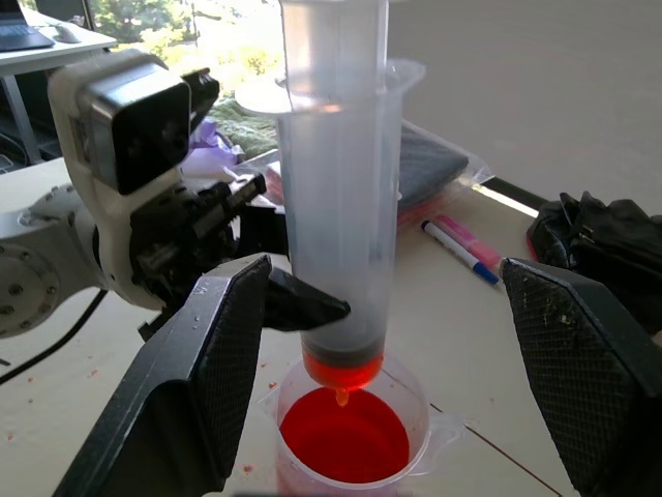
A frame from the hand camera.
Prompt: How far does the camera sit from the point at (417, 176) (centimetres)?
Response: 53.1 centimetres

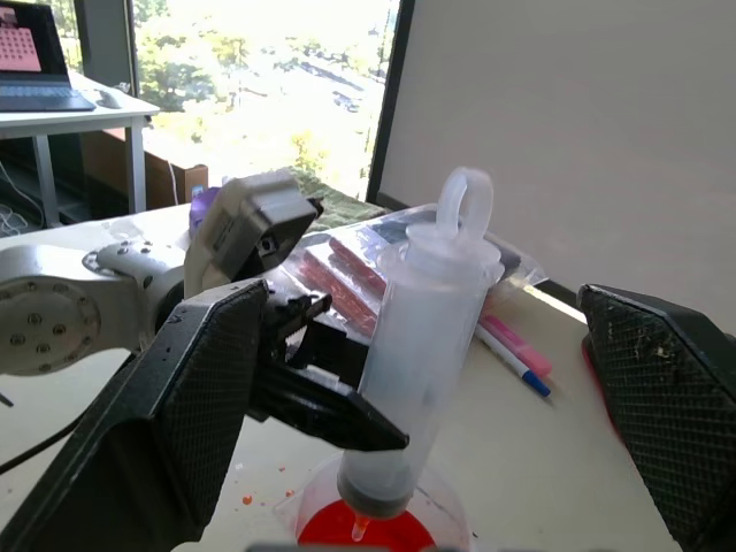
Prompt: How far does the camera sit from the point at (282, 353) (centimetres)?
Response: 19.8 centimetres

